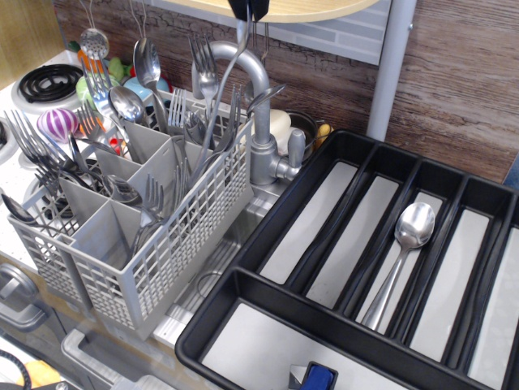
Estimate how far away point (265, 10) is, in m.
0.384
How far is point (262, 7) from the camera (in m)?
0.381
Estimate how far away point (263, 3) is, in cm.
37.7
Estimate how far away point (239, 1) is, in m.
0.370
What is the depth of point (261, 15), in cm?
38.8
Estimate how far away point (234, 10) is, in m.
0.378
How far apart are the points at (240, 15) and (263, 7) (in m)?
0.019
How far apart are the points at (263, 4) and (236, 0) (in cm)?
2.2
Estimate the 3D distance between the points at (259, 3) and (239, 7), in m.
0.016
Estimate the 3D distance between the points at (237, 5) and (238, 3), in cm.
0.2
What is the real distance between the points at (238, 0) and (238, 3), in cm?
0.3
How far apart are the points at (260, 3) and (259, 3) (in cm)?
0.1
